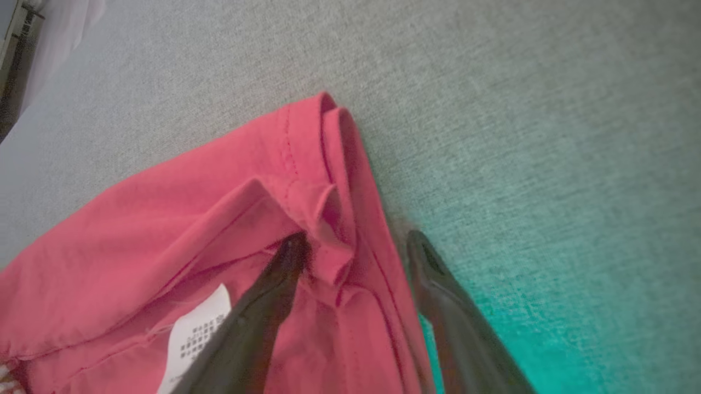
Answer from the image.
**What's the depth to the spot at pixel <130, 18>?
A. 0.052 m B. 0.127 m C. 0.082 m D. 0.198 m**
D

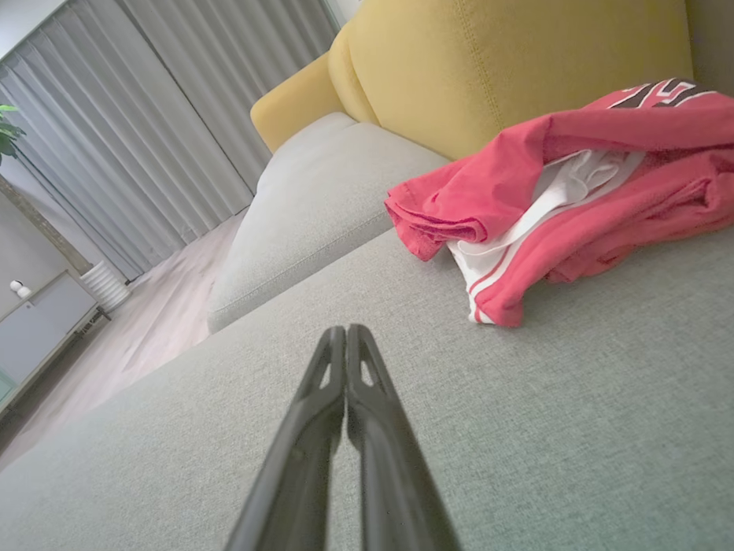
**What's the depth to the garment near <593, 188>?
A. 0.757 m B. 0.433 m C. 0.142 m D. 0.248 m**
D

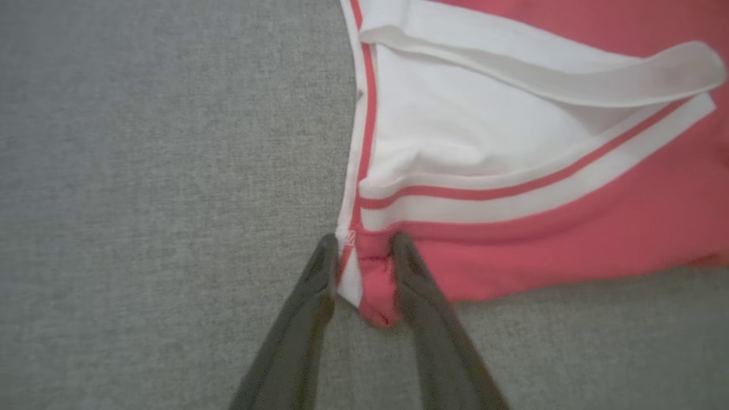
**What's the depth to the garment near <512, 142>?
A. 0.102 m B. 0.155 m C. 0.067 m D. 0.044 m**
A

